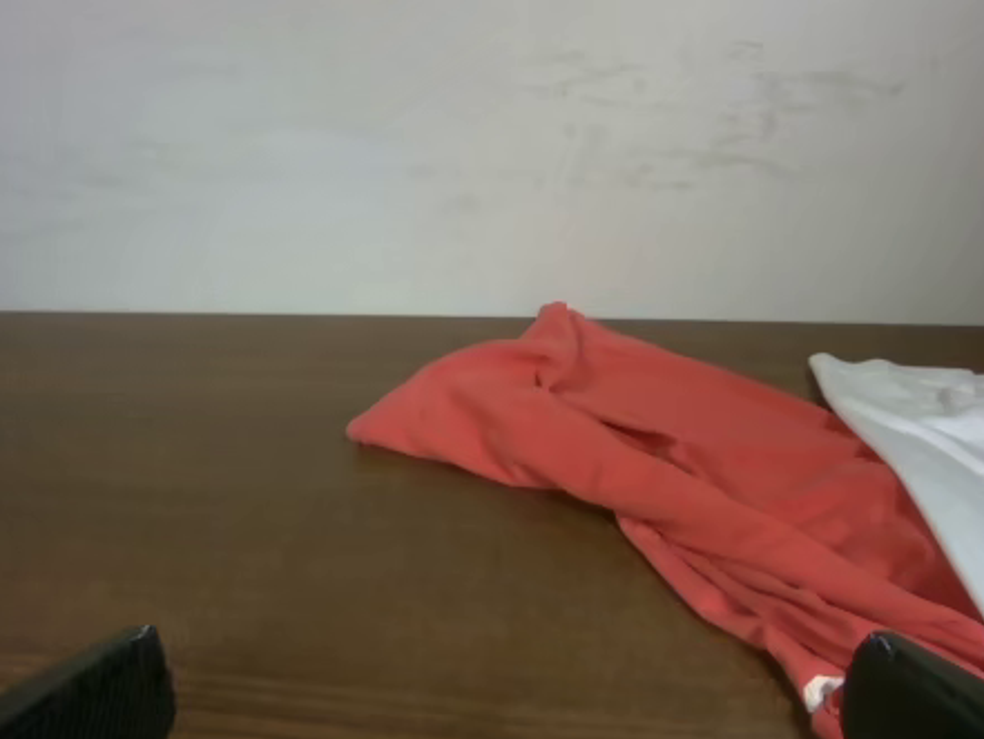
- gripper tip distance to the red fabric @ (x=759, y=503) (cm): 32.0
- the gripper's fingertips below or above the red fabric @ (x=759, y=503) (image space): below
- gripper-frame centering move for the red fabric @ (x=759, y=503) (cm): right 13.3 and down 13.9
